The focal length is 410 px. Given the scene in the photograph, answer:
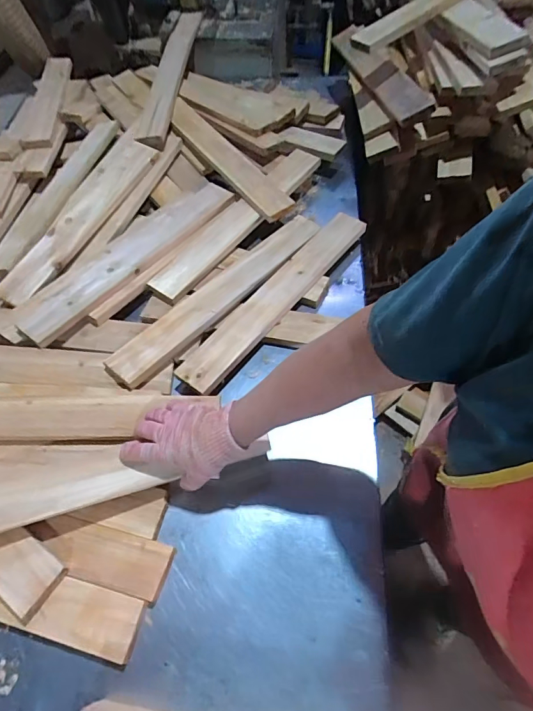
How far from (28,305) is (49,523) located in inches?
15.70

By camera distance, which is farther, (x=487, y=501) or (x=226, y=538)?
(x=226, y=538)

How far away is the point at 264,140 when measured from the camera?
3.443ft

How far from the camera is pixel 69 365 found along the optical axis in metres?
0.72

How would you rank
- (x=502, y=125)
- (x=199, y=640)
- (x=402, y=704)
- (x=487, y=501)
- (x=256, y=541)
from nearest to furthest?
1. (x=487, y=501)
2. (x=199, y=640)
3. (x=256, y=541)
4. (x=502, y=125)
5. (x=402, y=704)

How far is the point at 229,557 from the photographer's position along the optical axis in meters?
0.58

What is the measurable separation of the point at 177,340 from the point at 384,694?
0.59 meters

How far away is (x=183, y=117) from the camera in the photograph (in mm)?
1130

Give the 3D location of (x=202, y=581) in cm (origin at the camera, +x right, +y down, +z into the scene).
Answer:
(-8.8, 31.0, 56.8)

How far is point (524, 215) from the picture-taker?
247mm

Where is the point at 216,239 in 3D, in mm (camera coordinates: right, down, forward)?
(-110, -255, 909)

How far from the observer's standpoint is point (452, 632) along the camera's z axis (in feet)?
3.67

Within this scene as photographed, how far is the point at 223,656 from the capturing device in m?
0.52

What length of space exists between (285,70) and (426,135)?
95.6 centimetres

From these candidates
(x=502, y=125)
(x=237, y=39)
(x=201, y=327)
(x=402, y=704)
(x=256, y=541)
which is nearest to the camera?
(x=256, y=541)

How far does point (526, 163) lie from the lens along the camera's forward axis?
953 mm

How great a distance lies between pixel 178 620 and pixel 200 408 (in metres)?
0.28

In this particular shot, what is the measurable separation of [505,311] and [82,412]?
1.947ft

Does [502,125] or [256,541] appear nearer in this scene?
[256,541]

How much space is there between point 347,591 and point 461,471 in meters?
0.33

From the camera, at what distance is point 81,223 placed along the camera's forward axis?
2.968 feet

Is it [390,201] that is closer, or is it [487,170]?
[487,170]

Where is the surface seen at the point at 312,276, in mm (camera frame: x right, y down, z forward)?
(93, -158, 832)
